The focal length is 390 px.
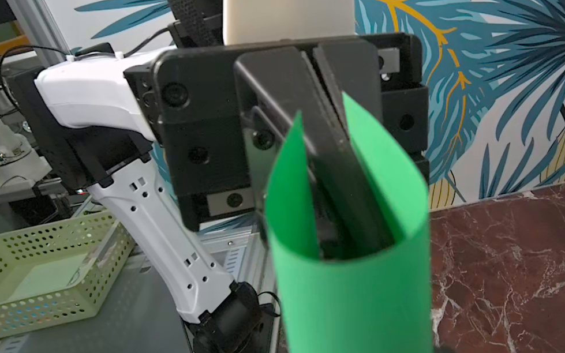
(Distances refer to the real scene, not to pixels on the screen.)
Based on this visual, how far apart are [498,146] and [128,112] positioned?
0.677m

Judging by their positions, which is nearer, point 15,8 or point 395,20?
point 395,20

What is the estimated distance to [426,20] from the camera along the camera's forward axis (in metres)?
0.611

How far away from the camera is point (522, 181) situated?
764 mm

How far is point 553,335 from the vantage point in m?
0.488

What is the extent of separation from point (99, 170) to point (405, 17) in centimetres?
48.5

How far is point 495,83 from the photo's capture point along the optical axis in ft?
2.145

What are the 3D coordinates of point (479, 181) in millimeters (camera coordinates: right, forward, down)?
(426, 772, 11)

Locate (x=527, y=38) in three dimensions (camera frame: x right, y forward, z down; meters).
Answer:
(0.437, 0.603, -0.231)

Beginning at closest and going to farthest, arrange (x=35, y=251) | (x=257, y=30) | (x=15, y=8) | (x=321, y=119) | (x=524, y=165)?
(x=321, y=119) → (x=257, y=30) → (x=15, y=8) → (x=524, y=165) → (x=35, y=251)

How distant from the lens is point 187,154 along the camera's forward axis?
14.6 centimetres

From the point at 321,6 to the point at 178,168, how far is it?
7.4 cm

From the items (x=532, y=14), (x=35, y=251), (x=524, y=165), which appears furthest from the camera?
(x=35, y=251)

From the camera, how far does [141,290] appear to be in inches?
33.01

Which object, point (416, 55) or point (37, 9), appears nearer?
point (416, 55)

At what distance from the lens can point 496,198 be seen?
2.361 ft

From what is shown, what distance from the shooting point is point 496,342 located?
51.2 centimetres

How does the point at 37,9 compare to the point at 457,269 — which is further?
the point at 37,9

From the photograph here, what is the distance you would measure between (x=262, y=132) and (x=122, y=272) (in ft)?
2.792

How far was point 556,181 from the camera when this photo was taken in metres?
0.756

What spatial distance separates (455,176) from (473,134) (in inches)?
3.89

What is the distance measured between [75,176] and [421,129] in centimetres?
41.6

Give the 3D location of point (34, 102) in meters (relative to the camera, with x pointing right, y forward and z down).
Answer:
(-0.228, 0.432, -0.068)
